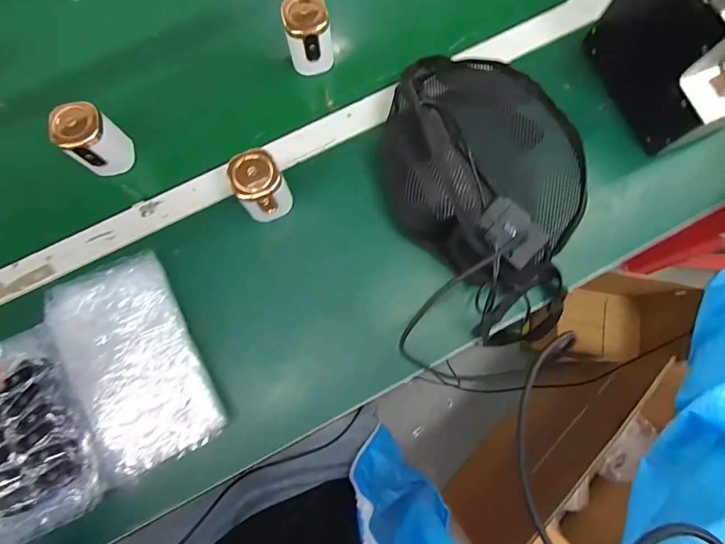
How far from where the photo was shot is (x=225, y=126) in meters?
0.71

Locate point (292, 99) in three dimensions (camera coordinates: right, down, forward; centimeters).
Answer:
(-13.0, -31.8, 71.7)

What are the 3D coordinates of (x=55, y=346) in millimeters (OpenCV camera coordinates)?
(-337, 81, 425)

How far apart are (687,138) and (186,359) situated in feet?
2.04

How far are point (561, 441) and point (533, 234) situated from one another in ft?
2.14

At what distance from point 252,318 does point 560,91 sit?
502mm

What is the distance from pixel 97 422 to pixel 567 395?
86.0 cm

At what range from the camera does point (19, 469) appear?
0.41 metres

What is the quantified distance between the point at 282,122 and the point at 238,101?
85 millimetres

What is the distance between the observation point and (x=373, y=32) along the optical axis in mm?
746

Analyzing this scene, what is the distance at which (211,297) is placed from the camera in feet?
1.45

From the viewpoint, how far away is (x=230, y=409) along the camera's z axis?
45.0 cm

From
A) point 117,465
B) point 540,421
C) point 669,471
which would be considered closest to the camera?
point 669,471

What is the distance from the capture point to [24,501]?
1.337ft

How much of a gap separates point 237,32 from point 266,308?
472 mm

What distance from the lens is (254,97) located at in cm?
69.9

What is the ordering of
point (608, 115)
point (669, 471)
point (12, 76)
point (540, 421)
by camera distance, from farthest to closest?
1. point (540, 421)
2. point (12, 76)
3. point (608, 115)
4. point (669, 471)

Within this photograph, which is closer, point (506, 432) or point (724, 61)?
point (724, 61)

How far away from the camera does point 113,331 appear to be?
0.43 meters

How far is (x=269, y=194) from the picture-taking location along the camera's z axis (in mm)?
421

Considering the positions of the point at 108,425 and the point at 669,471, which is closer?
the point at 669,471

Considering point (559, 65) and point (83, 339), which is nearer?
point (83, 339)

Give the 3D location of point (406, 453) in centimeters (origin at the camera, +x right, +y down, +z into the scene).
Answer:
(12.5, 50.8, 108.7)
